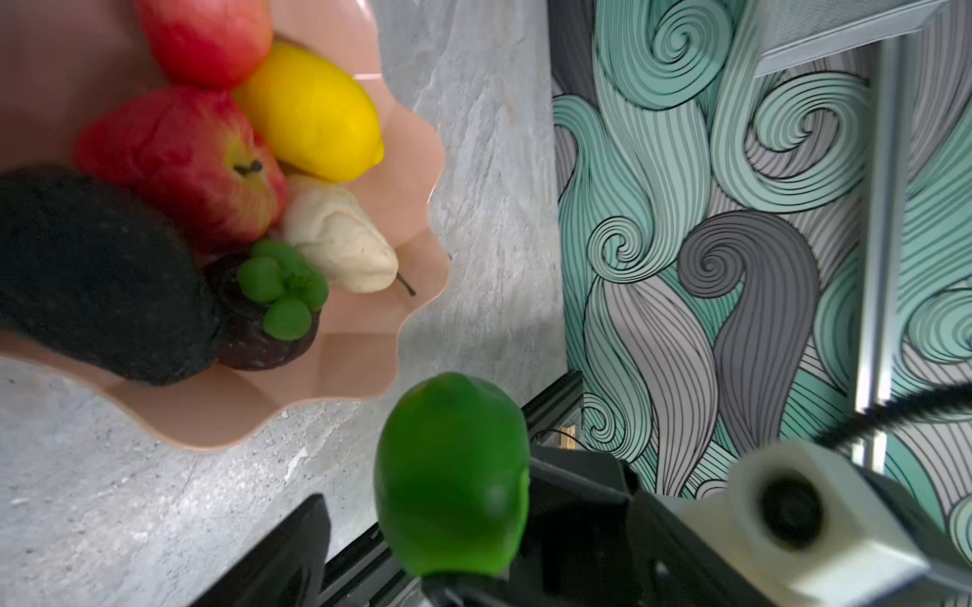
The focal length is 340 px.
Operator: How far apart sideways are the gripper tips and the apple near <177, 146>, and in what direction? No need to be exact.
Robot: That's 12 centimeters left.
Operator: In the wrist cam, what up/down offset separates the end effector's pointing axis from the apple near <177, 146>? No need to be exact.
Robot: That's 8 centimeters up, gripper frame.
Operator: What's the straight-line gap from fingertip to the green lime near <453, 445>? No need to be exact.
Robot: That's about 2 centimeters.
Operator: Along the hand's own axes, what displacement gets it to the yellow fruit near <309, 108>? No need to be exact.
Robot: I'd say 9 centimeters left, 10 centimeters up and 15 centimeters forward.
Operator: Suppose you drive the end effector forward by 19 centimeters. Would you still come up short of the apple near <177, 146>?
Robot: Nope.
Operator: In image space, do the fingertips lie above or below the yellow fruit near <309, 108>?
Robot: In the image, the fingertips are below the yellow fruit near <309, 108>.
